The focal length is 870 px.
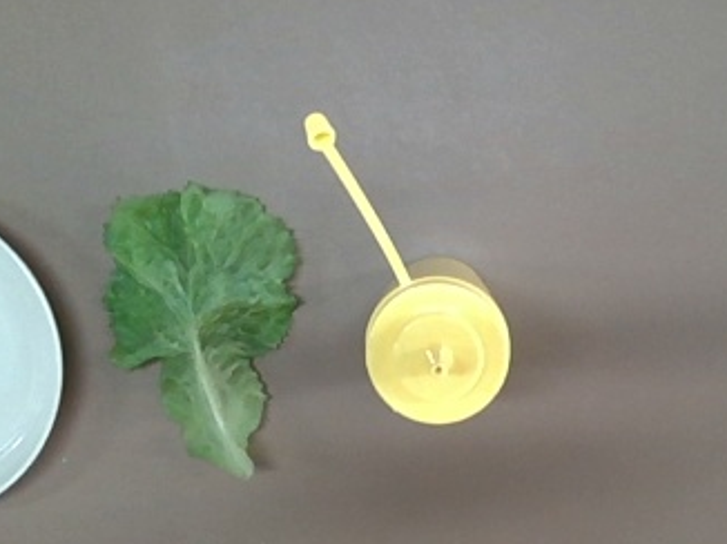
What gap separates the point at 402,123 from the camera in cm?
52.4

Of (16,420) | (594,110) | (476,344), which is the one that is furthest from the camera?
(16,420)

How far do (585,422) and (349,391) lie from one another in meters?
0.149

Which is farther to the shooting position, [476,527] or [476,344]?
[476,527]

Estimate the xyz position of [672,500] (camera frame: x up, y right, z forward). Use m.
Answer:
(-0.145, 0.196, 0.525)

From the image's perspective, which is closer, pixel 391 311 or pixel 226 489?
pixel 391 311

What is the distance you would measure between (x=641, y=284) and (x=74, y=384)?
35.7 cm

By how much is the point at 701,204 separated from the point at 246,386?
0.299 metres

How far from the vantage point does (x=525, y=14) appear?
51.3 centimetres

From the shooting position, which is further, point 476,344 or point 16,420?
point 16,420

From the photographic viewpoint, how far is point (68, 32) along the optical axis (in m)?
0.537

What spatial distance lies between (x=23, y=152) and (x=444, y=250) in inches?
10.26

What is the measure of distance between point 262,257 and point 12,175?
160mm

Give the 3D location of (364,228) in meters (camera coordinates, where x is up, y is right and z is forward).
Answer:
(0.026, 0.002, 0.531)

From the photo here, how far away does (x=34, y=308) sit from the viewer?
53.9 cm

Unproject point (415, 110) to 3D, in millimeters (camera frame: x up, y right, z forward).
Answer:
(96, 32, 523)

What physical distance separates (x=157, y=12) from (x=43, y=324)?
0.649 ft

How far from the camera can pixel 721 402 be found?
1.699 feet

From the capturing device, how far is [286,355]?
54.1cm

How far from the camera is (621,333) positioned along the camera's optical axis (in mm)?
521

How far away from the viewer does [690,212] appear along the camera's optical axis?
51.2 cm

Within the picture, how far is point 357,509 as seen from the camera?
1.784ft

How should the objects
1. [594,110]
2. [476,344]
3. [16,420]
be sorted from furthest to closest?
[16,420] > [594,110] > [476,344]
